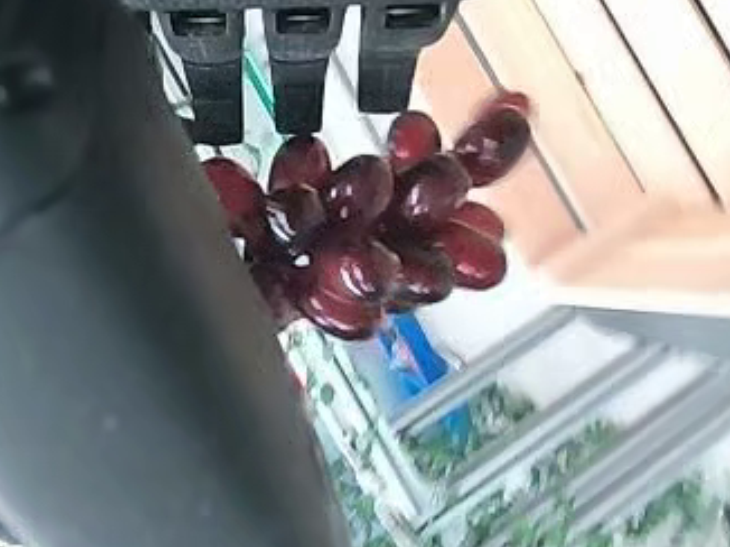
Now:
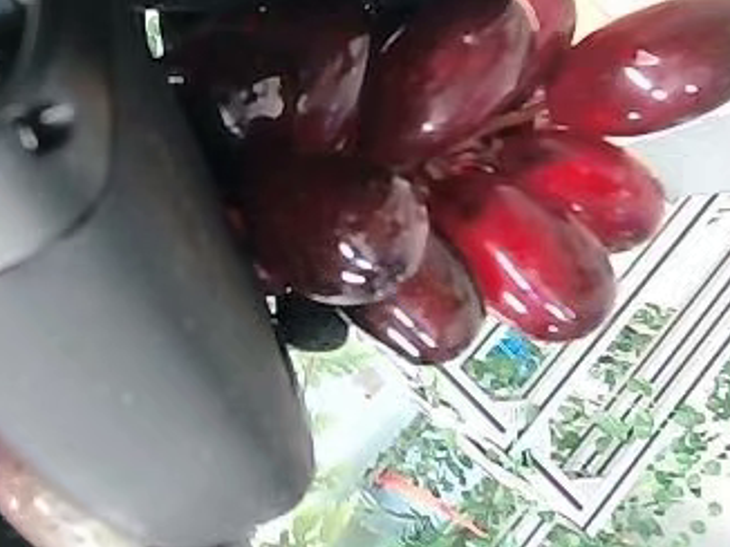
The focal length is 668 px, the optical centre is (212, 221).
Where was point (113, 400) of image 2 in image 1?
moved
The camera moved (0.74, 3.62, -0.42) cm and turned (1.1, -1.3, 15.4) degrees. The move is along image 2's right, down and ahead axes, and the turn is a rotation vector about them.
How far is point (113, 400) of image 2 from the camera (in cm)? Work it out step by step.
Match in image 1: it moved, so can't triangulate
Depth by eye ≈ 7.1 cm
